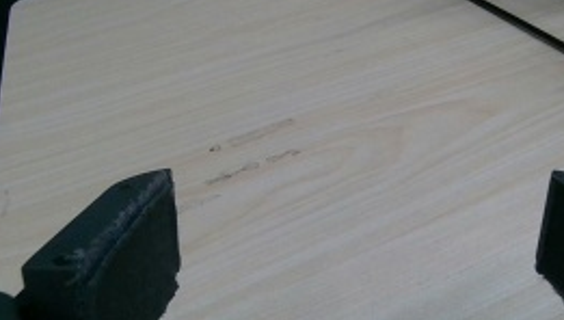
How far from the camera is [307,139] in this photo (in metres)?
0.266

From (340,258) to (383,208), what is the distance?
34 millimetres

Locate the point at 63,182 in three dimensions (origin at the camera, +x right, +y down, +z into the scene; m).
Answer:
(-0.121, 0.013, 0.271)

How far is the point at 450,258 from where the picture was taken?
0.645 ft

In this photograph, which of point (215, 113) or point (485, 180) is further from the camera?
point (215, 113)

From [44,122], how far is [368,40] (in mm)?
225

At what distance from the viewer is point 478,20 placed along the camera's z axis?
33.2cm

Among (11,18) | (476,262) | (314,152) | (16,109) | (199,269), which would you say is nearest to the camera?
(476,262)

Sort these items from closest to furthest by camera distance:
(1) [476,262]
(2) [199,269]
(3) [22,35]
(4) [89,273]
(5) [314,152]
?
1. (4) [89,273]
2. (1) [476,262]
3. (2) [199,269]
4. (5) [314,152]
5. (3) [22,35]

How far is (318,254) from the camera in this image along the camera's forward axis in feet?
0.687

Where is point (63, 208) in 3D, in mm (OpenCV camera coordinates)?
(-114, 26, 256)

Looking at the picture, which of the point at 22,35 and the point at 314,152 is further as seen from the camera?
the point at 22,35

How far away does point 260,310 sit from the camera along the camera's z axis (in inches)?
7.63

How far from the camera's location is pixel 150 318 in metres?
0.088

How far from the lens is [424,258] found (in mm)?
199

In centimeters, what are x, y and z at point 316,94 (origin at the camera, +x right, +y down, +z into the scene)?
(2.3, -4.1, 29.6)

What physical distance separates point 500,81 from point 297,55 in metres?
0.136

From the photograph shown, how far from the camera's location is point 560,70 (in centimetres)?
27.8

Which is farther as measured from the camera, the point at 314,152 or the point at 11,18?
the point at 11,18

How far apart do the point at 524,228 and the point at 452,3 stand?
0.217 meters

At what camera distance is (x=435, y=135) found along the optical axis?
9.95 inches

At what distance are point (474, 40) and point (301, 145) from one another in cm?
15.2

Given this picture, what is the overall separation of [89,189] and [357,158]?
0.481ft
